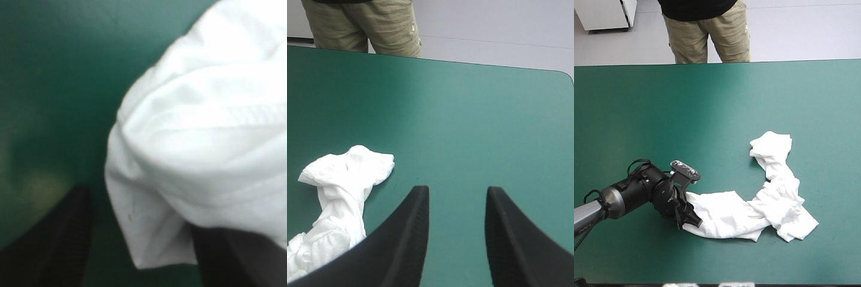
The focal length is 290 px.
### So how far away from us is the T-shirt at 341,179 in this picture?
0.459 m

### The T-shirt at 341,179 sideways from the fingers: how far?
Left by 0.176 m

